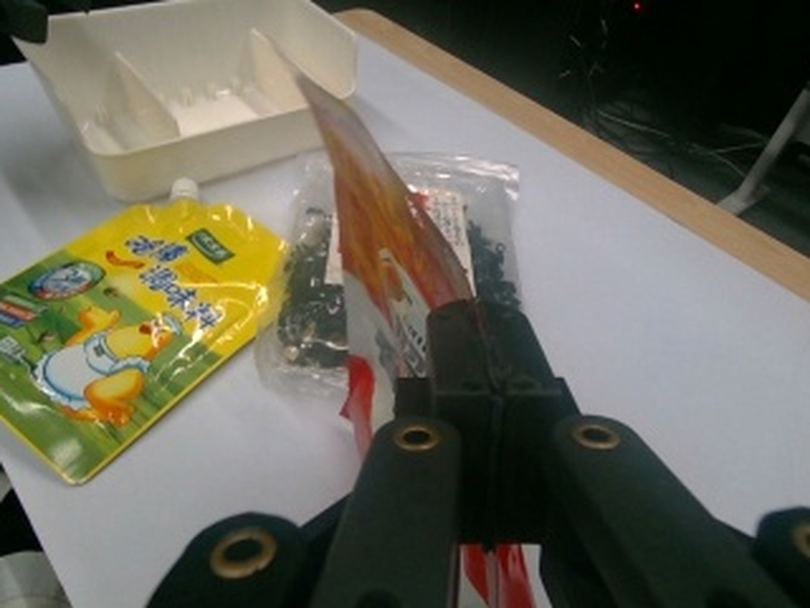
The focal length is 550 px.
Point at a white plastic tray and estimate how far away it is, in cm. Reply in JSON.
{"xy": [165, 74], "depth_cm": 49.8}
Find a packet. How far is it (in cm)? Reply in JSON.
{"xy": [87, 343], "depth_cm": 31.7}
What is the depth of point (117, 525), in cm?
27.2
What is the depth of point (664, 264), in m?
0.46
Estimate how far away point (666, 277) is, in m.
0.45
